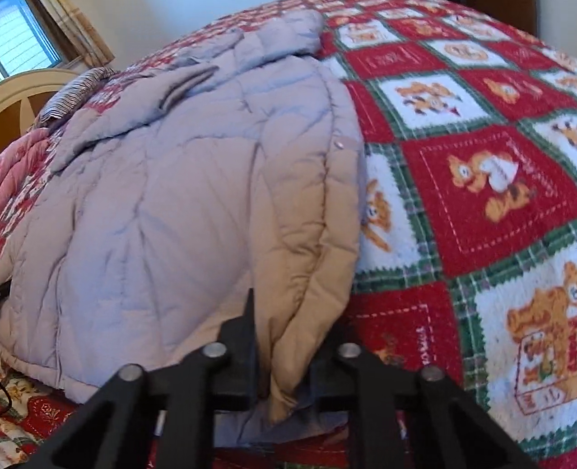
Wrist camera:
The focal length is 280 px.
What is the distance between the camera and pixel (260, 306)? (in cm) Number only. 9.1
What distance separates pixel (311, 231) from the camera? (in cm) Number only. 10.3
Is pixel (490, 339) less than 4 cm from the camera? no
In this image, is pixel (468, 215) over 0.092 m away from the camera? yes
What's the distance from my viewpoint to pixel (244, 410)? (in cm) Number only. 6.4
